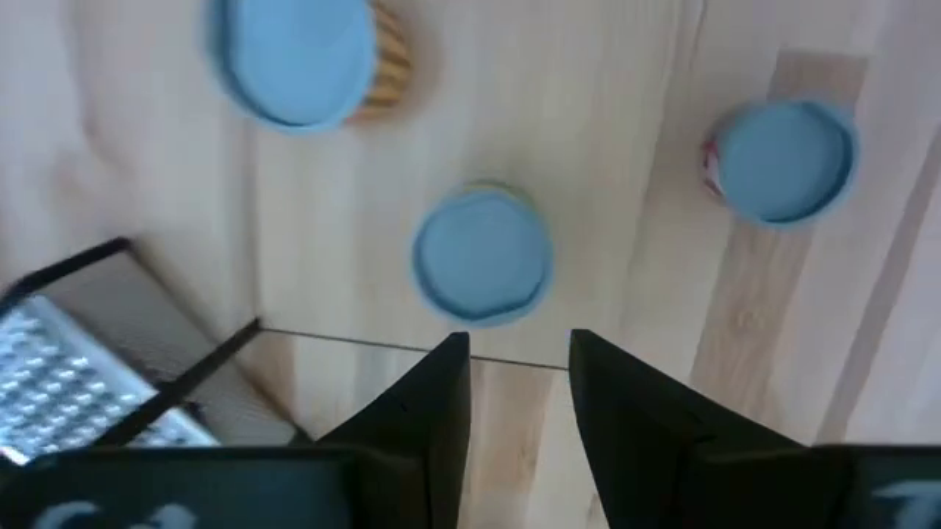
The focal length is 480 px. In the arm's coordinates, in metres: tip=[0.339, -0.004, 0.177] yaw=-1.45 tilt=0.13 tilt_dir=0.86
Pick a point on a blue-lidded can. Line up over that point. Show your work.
Blue-lidded can: pixel (482, 257)
Spot straight below the gripper: (519, 248)
Offset right in the picture ≈ -0.017 m
Offset up in the picture ≈ -0.004 m
Picture right, in the arm's axes = (cos(yaw), sin(yaw)) = (cos(-1.45), sin(-1.45)) = (0.121, -0.993)
Picture up, in the arm's axes = (-sin(yaw), cos(yaw)) = (0.993, 0.121)
Move = offset right × picture right + offset up × picture up = -0.017 × (0.121, -0.993) + (-0.004) × (0.993, 0.121) = (-0.006, 0.016) m
New position = tip + move = (0.339, -0.004) + (-0.006, 0.016) = (0.333, 0.012) m
Length of the move = √((-0.006)² + 0.016²) = 0.017 m
Lined up before moving (within 0.02 m)? 0.017 < 0.02, so yes
